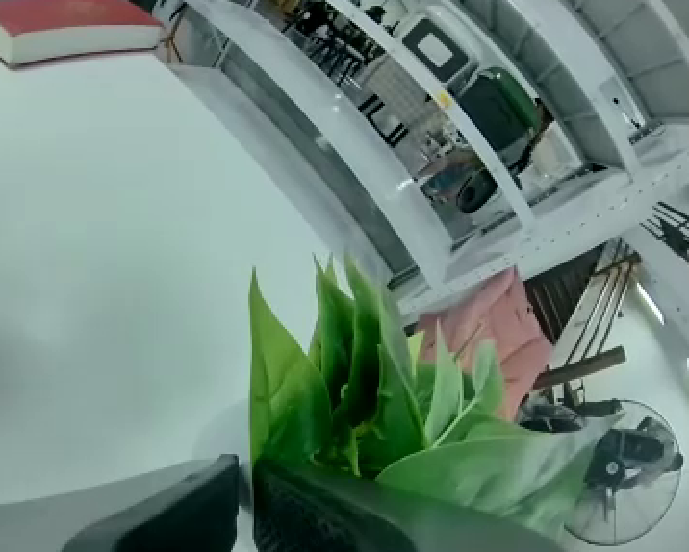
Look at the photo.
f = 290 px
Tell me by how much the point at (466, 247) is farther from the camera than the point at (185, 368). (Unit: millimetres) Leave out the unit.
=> 1443
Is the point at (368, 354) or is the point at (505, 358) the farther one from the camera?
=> point at (505, 358)
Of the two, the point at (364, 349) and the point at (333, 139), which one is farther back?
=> point at (333, 139)
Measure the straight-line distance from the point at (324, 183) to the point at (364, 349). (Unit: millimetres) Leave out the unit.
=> 1932
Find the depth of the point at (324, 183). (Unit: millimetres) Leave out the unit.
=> 1935
